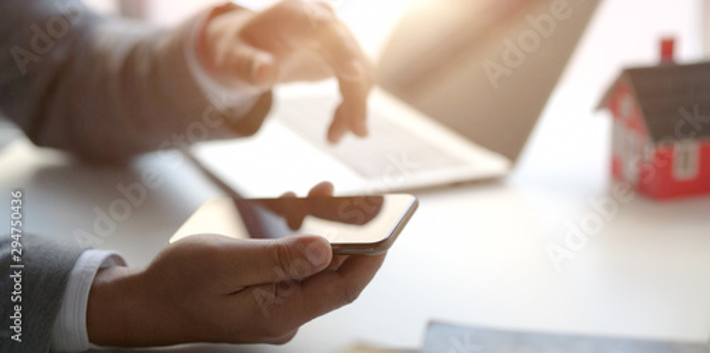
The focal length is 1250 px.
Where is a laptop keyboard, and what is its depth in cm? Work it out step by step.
Location: (369, 150)
Endpoints: (280, 112), (459, 165)
Apparent size = sqrt((459 - 280)^2 + (165 - 112)^2) = 187 px
True size ≈ 16.2 cm
Distance = focal length * true size / apparent size = 1250 * 16.2 / 187 = 108.3 cm
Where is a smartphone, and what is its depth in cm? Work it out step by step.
Location: (310, 220)
Endpoints: (188, 220), (406, 220)
Apparent size = 406 - 188 = 218 px
True size ≈ 13.9 cm
Distance = focal length * true size / apparent size = 1250 * 13.9 / 218 = 79.7 cm
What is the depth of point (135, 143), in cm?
111.3
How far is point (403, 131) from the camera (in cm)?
114.1
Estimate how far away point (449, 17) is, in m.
1.175
